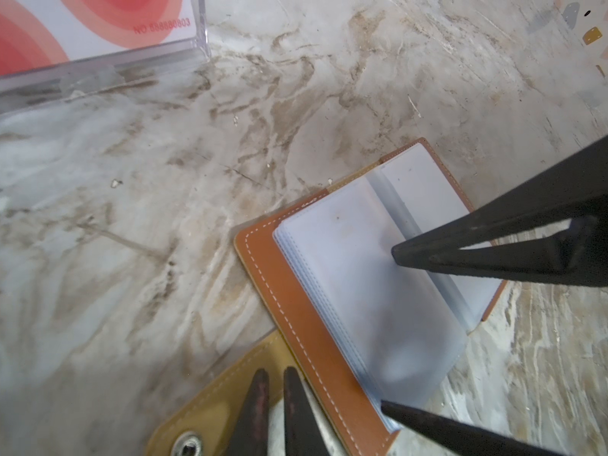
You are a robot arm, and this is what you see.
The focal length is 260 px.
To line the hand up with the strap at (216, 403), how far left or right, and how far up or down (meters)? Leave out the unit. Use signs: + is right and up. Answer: (-0.021, -0.003)
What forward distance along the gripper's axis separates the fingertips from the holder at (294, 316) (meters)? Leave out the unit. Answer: 0.022
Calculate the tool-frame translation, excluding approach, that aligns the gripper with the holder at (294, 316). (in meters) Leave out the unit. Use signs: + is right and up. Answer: (0.009, 0.012)
